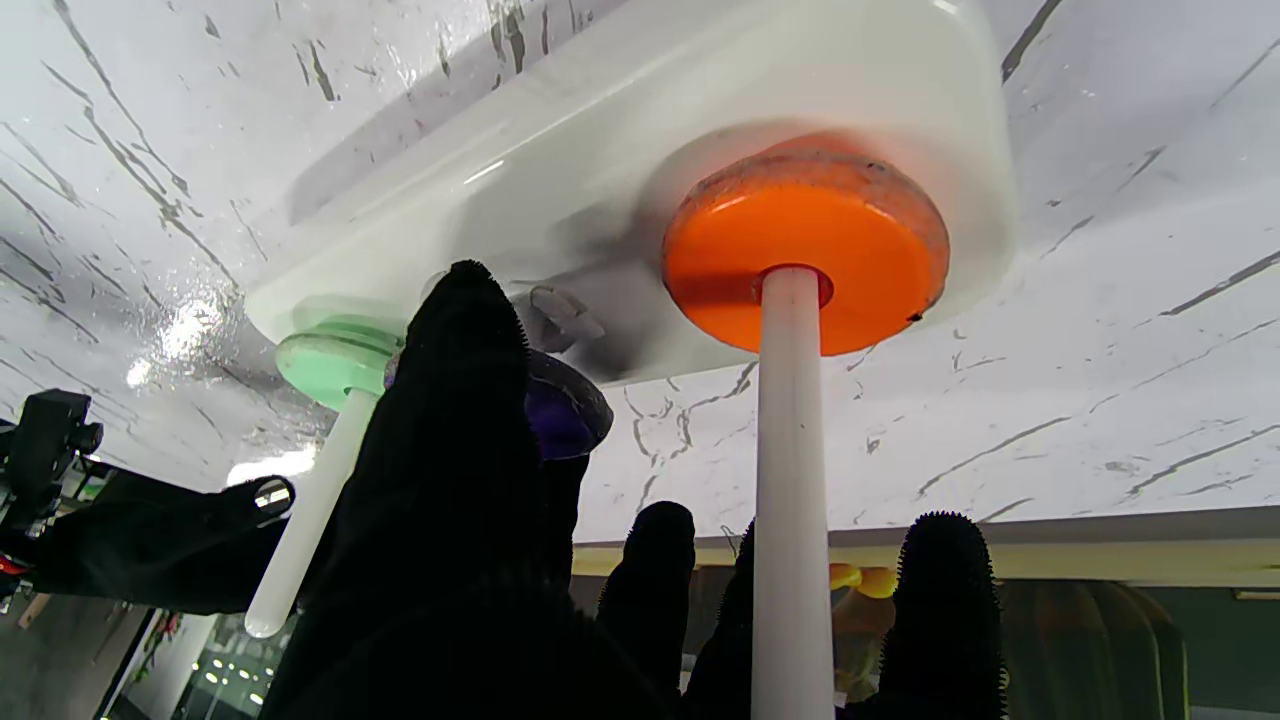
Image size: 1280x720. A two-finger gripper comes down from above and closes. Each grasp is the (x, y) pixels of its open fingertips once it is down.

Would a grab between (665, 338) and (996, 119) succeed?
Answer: Yes

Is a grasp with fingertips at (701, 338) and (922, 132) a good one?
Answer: Yes

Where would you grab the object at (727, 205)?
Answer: [[683, 332], [967, 150]]

